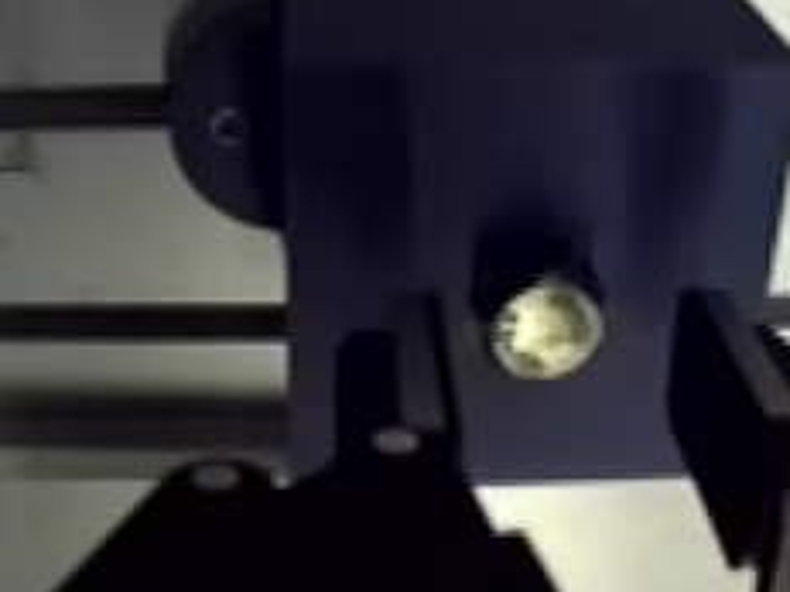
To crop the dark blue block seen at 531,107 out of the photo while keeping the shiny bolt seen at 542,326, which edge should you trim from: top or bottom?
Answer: top
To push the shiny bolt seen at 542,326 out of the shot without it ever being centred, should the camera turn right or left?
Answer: left
